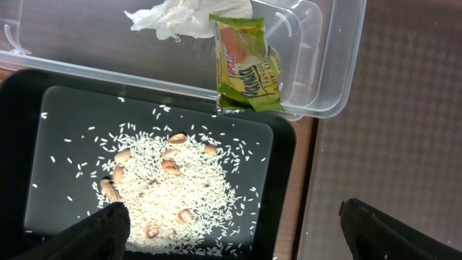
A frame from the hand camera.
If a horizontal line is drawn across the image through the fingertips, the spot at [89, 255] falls below it.
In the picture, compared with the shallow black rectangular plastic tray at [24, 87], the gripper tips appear lower.
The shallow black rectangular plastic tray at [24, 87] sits 9.1 inches from the gripper's fingertips.
